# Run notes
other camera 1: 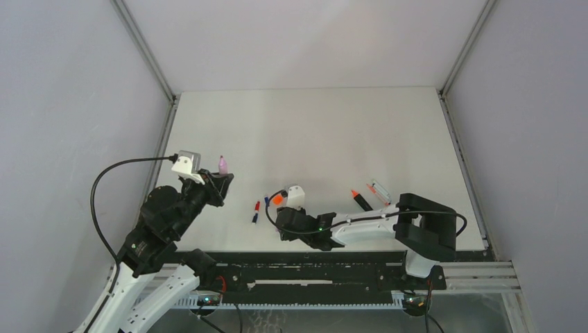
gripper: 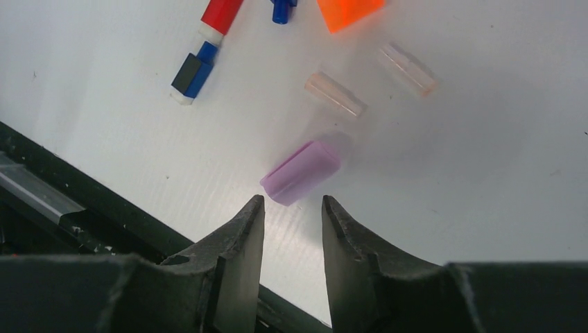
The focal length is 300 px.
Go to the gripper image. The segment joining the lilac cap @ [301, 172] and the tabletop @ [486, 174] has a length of 94 mm.
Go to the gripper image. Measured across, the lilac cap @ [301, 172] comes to 23 mm.
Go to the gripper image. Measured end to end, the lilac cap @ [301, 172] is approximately 47 mm.
